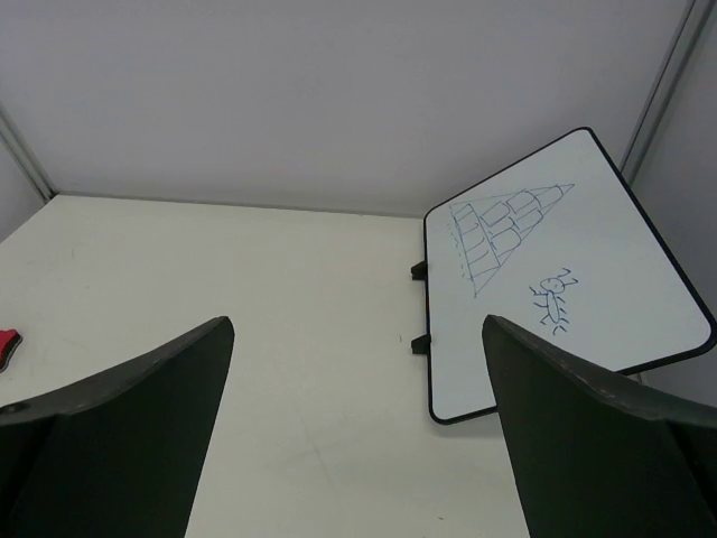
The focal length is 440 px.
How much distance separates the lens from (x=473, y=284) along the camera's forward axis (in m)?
0.608

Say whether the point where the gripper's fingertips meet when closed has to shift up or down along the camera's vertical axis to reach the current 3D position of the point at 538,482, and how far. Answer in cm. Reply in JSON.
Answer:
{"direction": "down", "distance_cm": 3.3}

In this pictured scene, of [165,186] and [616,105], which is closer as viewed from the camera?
[616,105]

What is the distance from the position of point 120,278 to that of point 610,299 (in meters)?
0.744

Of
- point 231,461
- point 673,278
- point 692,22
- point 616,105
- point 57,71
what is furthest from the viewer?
point 57,71

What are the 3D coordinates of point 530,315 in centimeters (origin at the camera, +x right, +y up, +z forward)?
(20.0, -4.7, 51.0)

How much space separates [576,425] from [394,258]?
67.2cm

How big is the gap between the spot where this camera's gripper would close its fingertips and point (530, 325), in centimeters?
40.6

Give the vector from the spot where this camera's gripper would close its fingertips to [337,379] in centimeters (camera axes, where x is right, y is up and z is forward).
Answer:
(-2.8, -12.4, 44.2)

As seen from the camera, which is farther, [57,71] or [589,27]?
[57,71]

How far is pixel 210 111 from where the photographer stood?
31.08 inches

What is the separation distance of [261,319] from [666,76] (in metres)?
0.682

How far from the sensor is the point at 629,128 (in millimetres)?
678

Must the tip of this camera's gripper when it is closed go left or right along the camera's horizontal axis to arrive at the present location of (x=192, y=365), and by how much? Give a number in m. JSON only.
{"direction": "left", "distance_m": 0.043}

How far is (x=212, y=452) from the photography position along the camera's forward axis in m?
0.529

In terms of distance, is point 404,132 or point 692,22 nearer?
point 692,22

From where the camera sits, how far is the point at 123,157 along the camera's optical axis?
89.6cm

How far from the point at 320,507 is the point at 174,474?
1.401 feet

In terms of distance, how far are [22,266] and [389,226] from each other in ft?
2.225

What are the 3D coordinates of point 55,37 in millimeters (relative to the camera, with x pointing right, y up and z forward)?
(-524, 409, 746)

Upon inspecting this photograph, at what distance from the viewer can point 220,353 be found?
13.7 centimetres

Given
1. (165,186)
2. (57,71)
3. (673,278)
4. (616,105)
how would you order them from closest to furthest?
(673,278), (616,105), (57,71), (165,186)

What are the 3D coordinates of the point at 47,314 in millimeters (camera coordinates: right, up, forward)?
(-509, -64, 706)

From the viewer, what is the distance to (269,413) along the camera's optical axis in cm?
56.2

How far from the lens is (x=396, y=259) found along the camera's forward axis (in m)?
0.754

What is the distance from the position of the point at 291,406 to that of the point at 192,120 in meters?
0.564

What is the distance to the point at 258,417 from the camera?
1.828 ft
